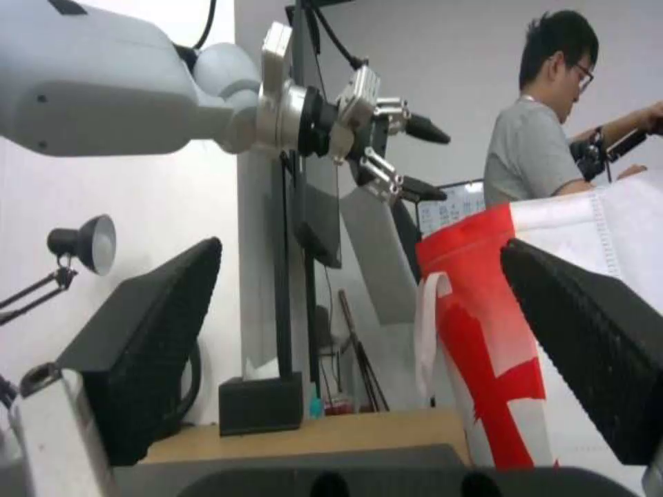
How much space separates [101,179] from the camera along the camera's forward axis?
1.120m

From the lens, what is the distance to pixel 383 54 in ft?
12.082

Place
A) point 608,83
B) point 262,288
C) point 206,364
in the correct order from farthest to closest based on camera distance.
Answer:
point 608,83 > point 262,288 > point 206,364

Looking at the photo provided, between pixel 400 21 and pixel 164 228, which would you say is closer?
pixel 164 228

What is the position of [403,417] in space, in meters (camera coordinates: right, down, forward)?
(0.176, 0.328, 0.850)

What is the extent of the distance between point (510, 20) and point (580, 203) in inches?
154.59

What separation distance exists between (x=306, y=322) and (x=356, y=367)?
1808 millimetres

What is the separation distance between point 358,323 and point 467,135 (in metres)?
1.815

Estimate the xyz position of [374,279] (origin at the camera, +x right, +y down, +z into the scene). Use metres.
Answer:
(0.260, 0.157, 2.183)

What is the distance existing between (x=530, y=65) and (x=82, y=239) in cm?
146.6

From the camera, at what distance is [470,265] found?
357 mm

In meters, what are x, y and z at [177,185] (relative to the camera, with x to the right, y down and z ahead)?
(-0.512, -0.150, 1.076)

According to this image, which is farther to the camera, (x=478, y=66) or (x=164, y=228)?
(x=478, y=66)

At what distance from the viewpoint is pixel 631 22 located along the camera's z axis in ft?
10.578

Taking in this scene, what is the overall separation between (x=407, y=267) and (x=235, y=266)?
1.159 m

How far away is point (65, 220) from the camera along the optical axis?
3.669 feet

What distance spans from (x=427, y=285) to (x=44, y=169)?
54.52 inches

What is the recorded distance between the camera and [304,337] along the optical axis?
1.494 m

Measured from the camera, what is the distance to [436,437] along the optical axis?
70.2 centimetres

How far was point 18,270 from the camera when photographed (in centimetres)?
111.6

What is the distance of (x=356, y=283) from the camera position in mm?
3467

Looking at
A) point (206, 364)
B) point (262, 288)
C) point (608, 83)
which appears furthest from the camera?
point (608, 83)
